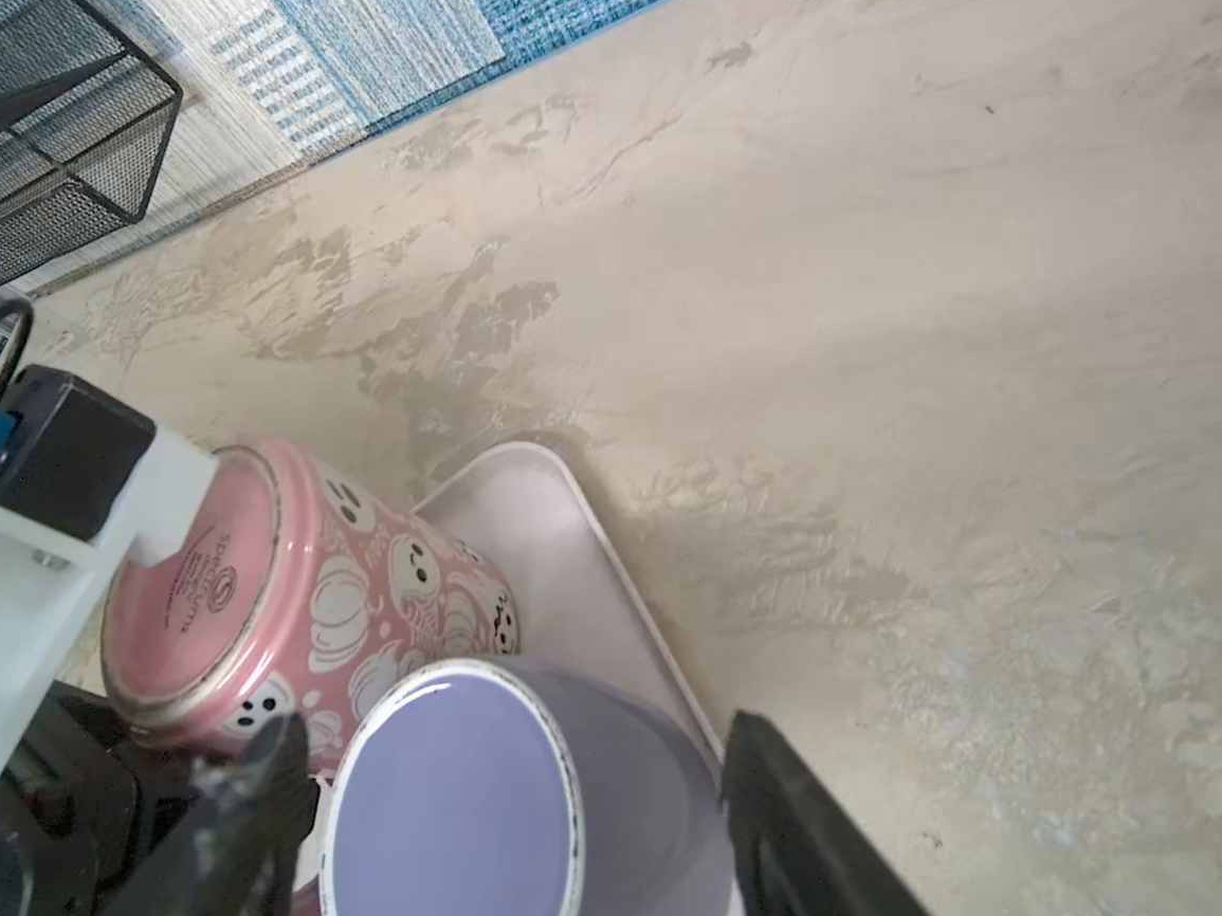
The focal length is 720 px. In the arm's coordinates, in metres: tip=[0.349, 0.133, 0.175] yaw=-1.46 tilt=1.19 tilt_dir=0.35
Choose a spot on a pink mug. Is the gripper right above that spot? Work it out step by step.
Pink mug: at (327, 604)
Spot straight below the gripper: (789, 863)
Error right in the picture ≈ -0.089 m
Error up in the picture ≈ 0.053 m
Picture right, in the arm's axes = (cos(yaw), sin(yaw)) = (cos(-1.46), sin(-1.46)) = (0.111, -0.994)
Picture up, in the arm's axes = (-sin(yaw), cos(yaw)) = (0.994, 0.111)
Move = error right · picture right + error up · picture up = -0.089 · (0.111, -0.994) + 0.053 · (0.994, 0.111) = (0.043, 0.094) m
New position = tip + move = (0.349, 0.133) + (0.043, 0.094) = (0.392, 0.227) m
Length of the move = √(0.043² + 0.094²) = 0.103 m
Lined up (within 0.02 m)? 0.103 ≥ 0.02, so no
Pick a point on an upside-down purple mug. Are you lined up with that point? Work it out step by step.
Upside-down purple mug: at (455, 845)
Spot straight below the gripper: (789, 863)
Error right in the picture ≈ -0.056 m
Error up in the picture ≈ 0.000 m
Picture right, in the arm's axes = (cos(yaw), sin(yaw)) = (cos(-1.46), sin(-1.46)) = (0.111, -0.994)
Picture up, in the arm's axes = (-sin(yaw), cos(yaw)) = (0.994, 0.111)
Move = error right · picture right + error up · picture up = -0.056 · (0.111, -0.994) + 0.000 · (0.994, 0.111) = (-0.006, 0.056) m
New position = tip + move = (0.349, 0.133) + (-0.006, 0.056) = (0.343, 0.189) m
Length of the move = √((-0.006)² + 0.056²) = 0.056 m
Lined up (within 0.02 m)? 0.056 ≥ 0.02, so no
